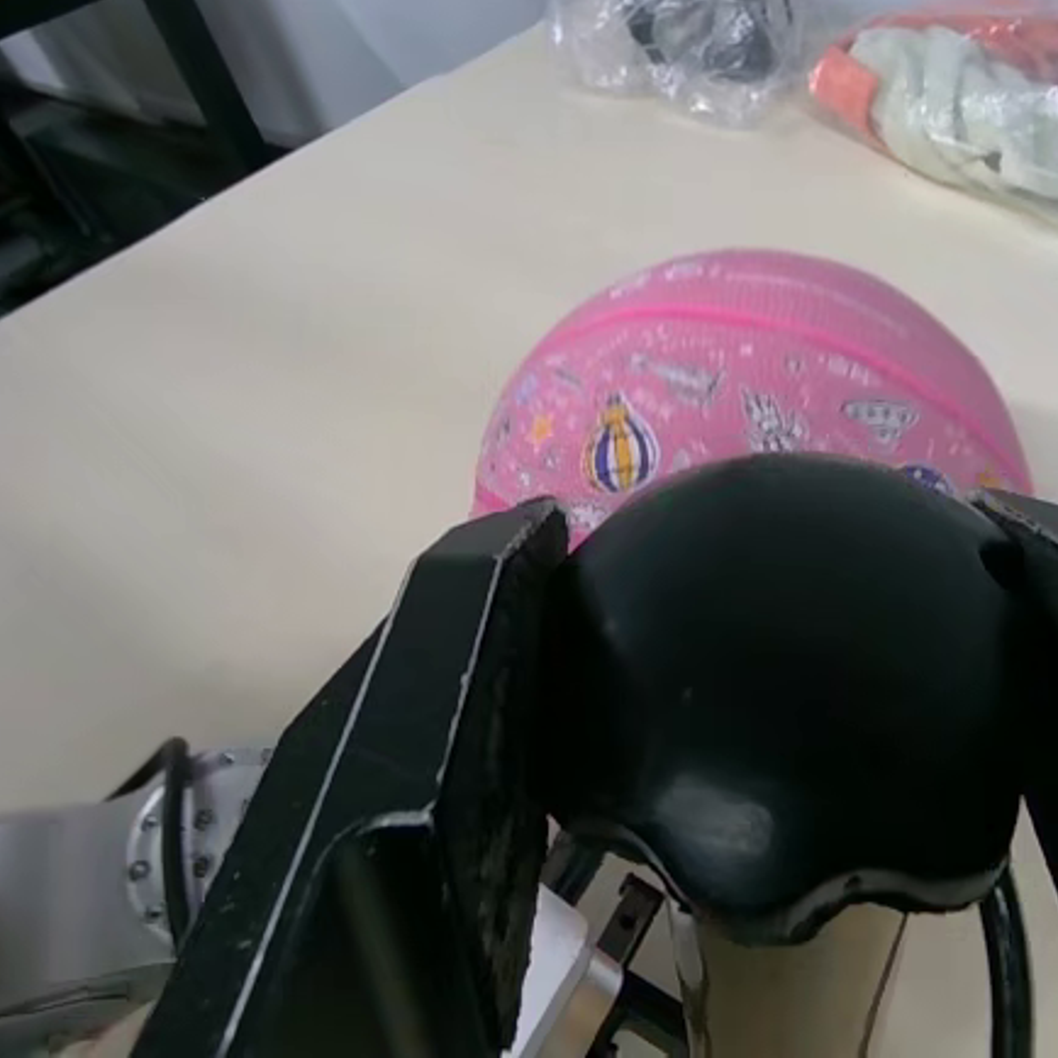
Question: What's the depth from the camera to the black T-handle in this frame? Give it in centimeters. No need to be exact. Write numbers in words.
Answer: seven centimetres

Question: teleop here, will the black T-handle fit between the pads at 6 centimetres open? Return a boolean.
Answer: true

